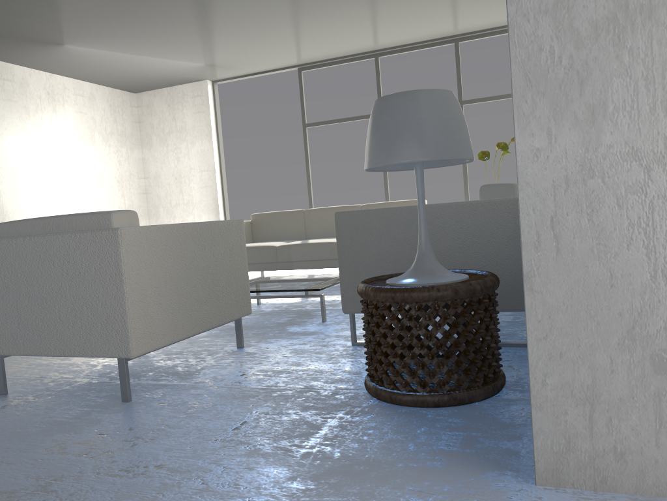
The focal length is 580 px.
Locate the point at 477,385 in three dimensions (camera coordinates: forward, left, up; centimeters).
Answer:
(170, -42, -40)

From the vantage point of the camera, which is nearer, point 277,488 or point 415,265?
point 277,488

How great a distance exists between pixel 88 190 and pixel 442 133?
6.51 m

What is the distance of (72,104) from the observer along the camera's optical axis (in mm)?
7064

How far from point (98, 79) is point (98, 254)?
609cm

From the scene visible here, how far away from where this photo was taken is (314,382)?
2025 mm

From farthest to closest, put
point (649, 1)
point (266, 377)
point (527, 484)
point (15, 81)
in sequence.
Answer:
1. point (15, 81)
2. point (266, 377)
3. point (527, 484)
4. point (649, 1)

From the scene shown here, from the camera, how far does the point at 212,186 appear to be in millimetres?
7785

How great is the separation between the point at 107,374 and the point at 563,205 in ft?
6.46

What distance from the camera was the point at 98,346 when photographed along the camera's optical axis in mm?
1972

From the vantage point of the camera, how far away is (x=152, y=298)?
79.6 inches

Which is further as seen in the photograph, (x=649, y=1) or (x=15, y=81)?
(x=15, y=81)

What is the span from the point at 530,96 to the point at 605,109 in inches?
5.3

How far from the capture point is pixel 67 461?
1493 millimetres

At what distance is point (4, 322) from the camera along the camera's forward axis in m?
2.13

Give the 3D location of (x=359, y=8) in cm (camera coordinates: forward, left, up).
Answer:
(545, -25, 228)

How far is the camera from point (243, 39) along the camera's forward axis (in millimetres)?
6107

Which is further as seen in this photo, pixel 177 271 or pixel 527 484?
pixel 177 271

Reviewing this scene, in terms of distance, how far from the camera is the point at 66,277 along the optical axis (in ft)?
6.57

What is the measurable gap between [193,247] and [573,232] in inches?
60.5

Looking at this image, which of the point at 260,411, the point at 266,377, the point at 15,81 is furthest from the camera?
the point at 15,81

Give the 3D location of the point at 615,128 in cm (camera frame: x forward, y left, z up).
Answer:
(106, -52, 22)

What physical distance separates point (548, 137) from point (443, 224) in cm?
120
